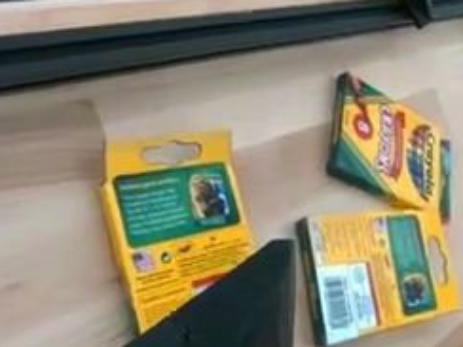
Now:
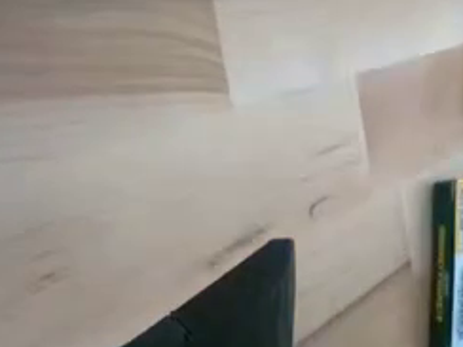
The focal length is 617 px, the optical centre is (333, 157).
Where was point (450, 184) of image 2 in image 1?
[304, 221]
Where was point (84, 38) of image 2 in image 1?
[23, 156]
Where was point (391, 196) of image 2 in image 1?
[258, 233]
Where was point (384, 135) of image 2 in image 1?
[245, 193]
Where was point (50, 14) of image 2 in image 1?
[2, 146]
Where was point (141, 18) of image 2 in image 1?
[56, 141]
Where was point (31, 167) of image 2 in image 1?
out of view
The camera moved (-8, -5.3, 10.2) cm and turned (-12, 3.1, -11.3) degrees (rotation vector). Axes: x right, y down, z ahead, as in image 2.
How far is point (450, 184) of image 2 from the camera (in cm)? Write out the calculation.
Match in image 1: (304, 221)
Lens distortion: small
Without the rotation = (304, 221) rotated by (12, -3.1, 11.3) degrees = (271, 82)
Disparity in x = 271 - 450 = -179 px
Pixels from centre = 271 - 333 = -62 px
Depth = (focal length · move right - pixels from centre · move ahead) / disparity = (617 · (-8) - (-62) · 10.2) / (-179) = (-4936 - (-632.4)) / (-179) = -4303.6 / (-179) = 24.0 cm
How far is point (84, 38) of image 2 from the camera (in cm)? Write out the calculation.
Match in image 1: (23, 156)
Lens distortion: small
Without the rotation = (23, 156) rotated by (12, -3.1, 11.3) degrees = (-12, -45)
Disparity in x = -12 - 84 = -96 px
Pixels from centre = -12 - 333 = -345 px
Depth = (focal length · move right - pixels from centre · move ahead) / disparity = (617 · (-8) - (-345) · 10.2) / (-96) = (-4936 - (-3519)) / (-96) = -1417 / (-96) = 14.8 cm
